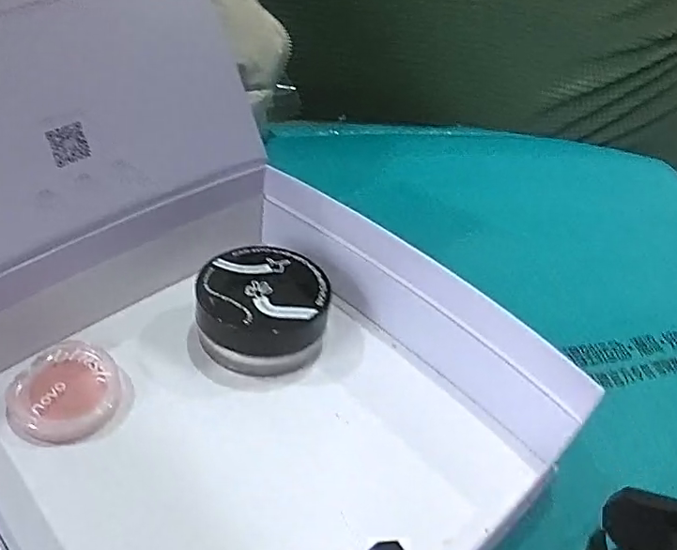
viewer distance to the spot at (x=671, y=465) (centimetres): 28.5
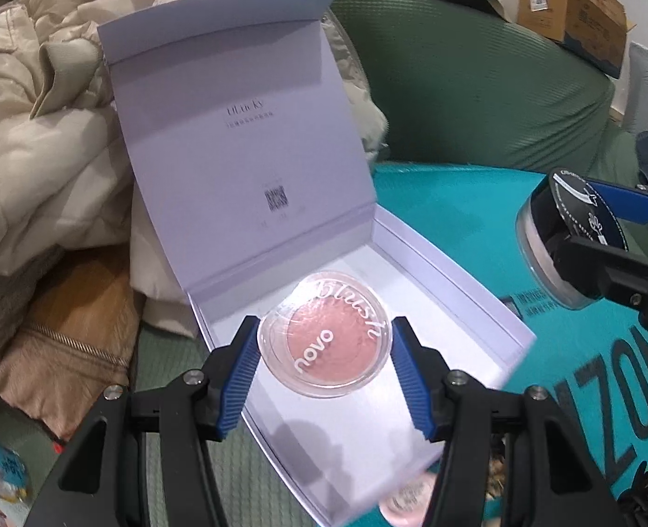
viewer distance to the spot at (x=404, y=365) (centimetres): 9.8
